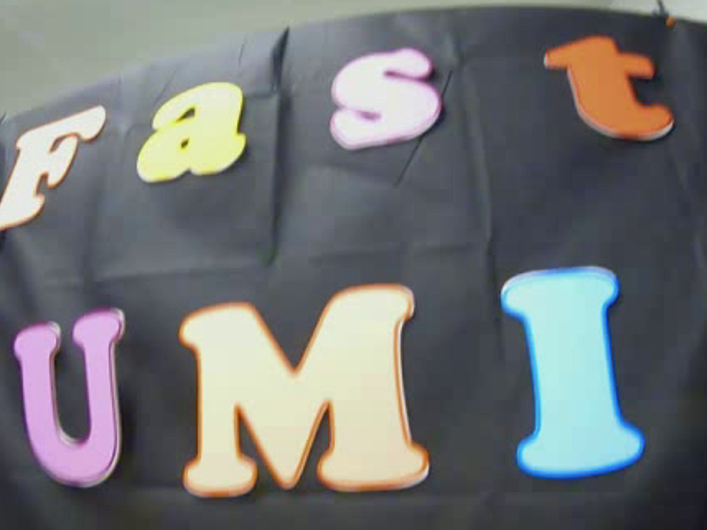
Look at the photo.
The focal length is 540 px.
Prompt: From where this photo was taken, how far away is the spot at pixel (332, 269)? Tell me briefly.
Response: Close to 79.3 centimetres.

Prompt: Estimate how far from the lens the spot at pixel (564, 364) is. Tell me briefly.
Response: The depth is 66.8 centimetres.

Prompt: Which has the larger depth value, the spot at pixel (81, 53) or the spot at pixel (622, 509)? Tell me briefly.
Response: Farther: the spot at pixel (81, 53)

